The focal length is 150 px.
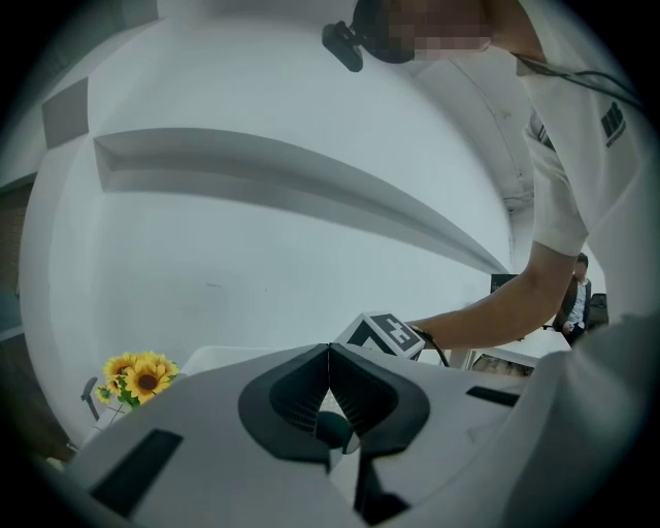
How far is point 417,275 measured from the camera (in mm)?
760

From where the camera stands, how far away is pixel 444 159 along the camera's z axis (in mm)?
765

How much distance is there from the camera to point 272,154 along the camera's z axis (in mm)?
408

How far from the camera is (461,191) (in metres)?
0.823

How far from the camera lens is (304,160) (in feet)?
1.432

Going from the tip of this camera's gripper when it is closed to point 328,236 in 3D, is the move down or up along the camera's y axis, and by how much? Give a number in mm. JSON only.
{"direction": "up", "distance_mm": 152}

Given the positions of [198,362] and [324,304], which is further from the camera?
[324,304]

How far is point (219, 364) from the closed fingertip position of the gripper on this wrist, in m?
0.260

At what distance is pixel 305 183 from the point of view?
0.538 meters

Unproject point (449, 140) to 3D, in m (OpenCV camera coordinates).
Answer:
(0.970, -0.999, 0.876)

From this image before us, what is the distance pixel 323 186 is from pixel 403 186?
316mm

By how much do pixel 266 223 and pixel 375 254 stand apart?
44.7cm

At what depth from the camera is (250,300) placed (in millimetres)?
472

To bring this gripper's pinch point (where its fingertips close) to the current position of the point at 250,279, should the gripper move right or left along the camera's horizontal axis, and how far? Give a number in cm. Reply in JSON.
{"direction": "left", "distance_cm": 26.6}

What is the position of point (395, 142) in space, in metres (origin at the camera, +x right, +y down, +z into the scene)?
(0.289, -0.531, 0.553)

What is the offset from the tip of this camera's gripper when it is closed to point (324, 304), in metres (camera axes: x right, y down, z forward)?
(-0.027, 0.097, 0.444)

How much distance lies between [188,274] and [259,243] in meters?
0.263

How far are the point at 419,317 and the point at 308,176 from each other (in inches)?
34.23

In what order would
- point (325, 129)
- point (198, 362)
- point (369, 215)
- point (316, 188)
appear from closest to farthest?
1. point (198, 362)
2. point (325, 129)
3. point (316, 188)
4. point (369, 215)

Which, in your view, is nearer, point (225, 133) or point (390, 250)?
point (225, 133)

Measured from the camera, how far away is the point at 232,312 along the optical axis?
45.2cm

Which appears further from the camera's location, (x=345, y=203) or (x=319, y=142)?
(x=345, y=203)

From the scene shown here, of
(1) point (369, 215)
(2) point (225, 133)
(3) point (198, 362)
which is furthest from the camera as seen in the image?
(1) point (369, 215)

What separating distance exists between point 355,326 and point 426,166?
0.866 m

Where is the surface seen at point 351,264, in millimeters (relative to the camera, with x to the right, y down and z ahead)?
(83, 4, 599)

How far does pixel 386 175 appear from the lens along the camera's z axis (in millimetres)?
505

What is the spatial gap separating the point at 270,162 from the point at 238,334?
59.0 cm
